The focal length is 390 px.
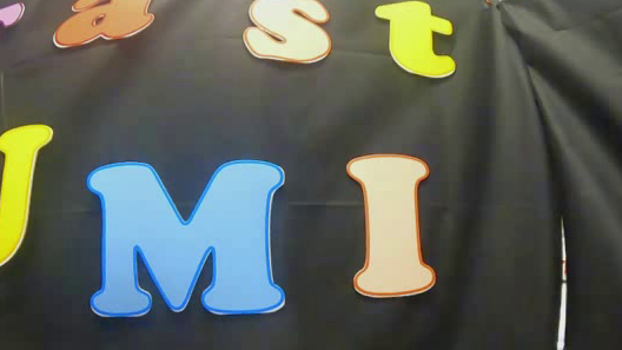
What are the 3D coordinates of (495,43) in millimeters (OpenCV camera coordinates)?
(489, -450, 900)

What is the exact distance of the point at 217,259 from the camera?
1.958ft

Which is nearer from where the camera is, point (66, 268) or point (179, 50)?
point (66, 268)

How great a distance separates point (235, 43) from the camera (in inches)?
28.89

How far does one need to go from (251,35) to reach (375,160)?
1.299 ft

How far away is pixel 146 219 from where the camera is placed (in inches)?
23.18

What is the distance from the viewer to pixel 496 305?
0.657m

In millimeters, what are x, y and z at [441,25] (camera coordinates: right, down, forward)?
(333, -478, 899)

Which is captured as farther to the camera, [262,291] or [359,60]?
[359,60]

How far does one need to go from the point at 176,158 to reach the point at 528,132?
74.3 cm

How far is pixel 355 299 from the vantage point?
2.058 ft

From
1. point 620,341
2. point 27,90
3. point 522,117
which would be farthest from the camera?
point 522,117

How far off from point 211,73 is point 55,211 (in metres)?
0.403

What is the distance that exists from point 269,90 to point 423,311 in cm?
56.5

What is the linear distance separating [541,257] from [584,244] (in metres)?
0.106

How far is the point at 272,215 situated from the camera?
64.3 centimetres

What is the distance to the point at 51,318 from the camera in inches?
19.44

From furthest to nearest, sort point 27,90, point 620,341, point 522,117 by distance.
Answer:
point 522,117 > point 27,90 > point 620,341

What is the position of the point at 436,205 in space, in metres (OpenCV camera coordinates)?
(0.248, 0.060, 0.720)

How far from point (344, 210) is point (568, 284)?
51.2 centimetres

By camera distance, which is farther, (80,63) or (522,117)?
(522,117)

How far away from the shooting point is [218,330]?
56.0 centimetres

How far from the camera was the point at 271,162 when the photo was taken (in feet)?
2.207
